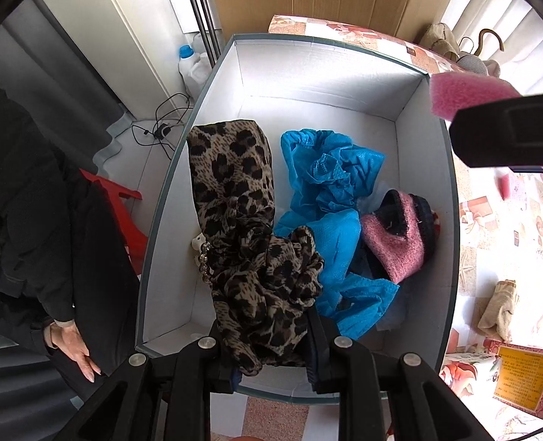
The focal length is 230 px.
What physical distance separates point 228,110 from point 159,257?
0.17m

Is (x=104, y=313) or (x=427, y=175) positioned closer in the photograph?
(x=427, y=175)

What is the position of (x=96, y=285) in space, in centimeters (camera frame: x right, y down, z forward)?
(-30.0, 10.4, 30.4)

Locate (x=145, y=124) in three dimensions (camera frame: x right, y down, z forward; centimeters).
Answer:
(-60.8, -48.1, 94.3)

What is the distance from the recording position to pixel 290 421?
174 millimetres

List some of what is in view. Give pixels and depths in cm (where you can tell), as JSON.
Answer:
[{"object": "printed carton", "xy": [521, 375]}, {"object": "beige cloth", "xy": [500, 307]}, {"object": "leopard-print scarf", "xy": [241, 217], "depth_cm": 9.2}, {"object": "open white box", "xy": [317, 73], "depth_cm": 21.8}]

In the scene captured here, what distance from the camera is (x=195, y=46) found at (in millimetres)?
779

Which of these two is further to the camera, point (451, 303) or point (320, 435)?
point (320, 435)

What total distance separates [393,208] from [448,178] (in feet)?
0.18

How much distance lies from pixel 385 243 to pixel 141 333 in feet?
0.58

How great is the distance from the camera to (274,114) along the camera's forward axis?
26.3 cm

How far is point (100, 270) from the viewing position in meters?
0.32

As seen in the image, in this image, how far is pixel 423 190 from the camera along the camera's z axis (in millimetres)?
181

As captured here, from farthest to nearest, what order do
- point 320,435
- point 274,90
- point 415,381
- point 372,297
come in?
point 274,90 → point 320,435 → point 372,297 → point 415,381

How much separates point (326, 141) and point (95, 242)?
1.364 feet

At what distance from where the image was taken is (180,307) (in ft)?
0.58

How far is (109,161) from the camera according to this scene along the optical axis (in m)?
0.92

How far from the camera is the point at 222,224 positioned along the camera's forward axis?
9.2 cm
